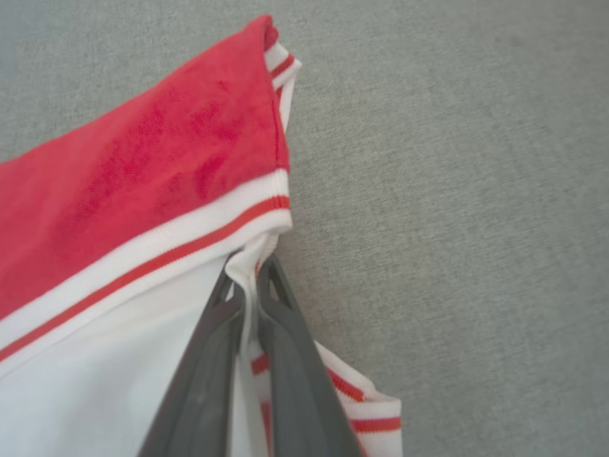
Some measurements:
From where the picture was taken, the surface at (x=479, y=142) is about one hundred fifty-three millimetres away.
The range from the camera to the surface at (x=413, y=271) is one hundred thirty-two millimetres.
In the real scene, the surface at (x=417, y=344) and the surface at (x=499, y=291) are separated by forty millimetres, point to point.
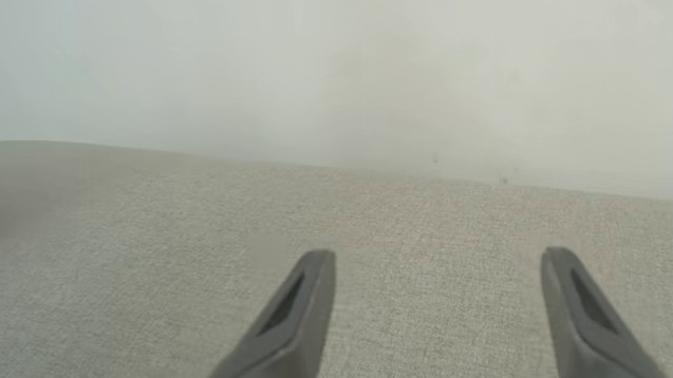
From where the picture was taken, the surface at (x=122, y=216) is about four hundred five millimetres away.
The range from the camera to the surface at (x=371, y=186) is four hundred seven millimetres.
In the real scene, the surface at (x=535, y=55) and the surface at (x=597, y=111) are separated by eighty-three millimetres, point to point.
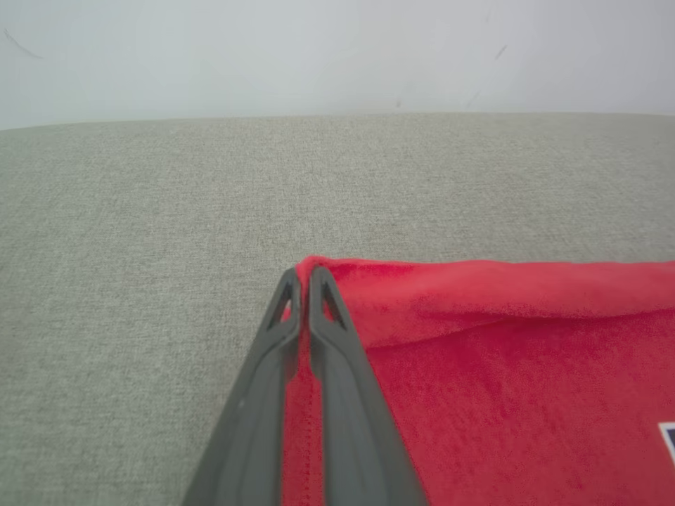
From where the picture was taken, the surface at (x=351, y=375) is about sixty-eight millimetres away.
The range from the camera to the surface at (x=111, y=206) is one hundred eighty-four millimetres.
In the real scene, the surface at (x=598, y=223) and the surface at (x=153, y=310) are separated by two hundred thirty-four millimetres, point to point.
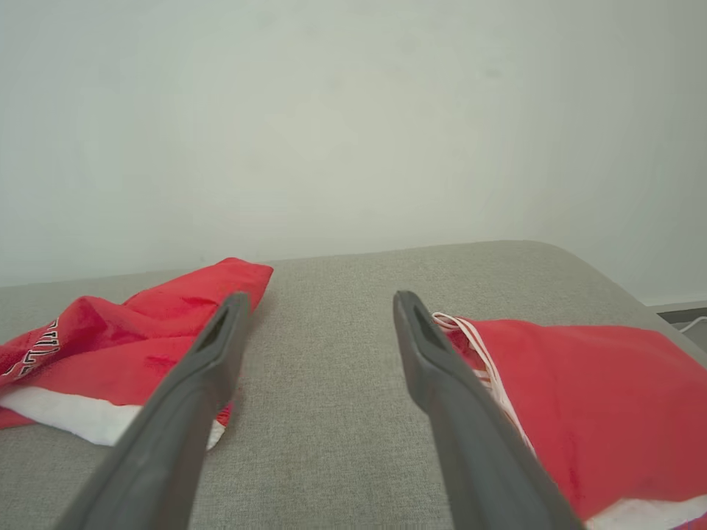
From where the picture was taken, the surface at (x=305, y=353) is about three hundred seven millimetres away.
The range from the camera to the surface at (x=512, y=324) is two hundred ninety-eight millimetres.
In the real scene, the surface at (x=233, y=481) and the surface at (x=303, y=162) are separated by four hundred fifty-five millimetres, point to point.
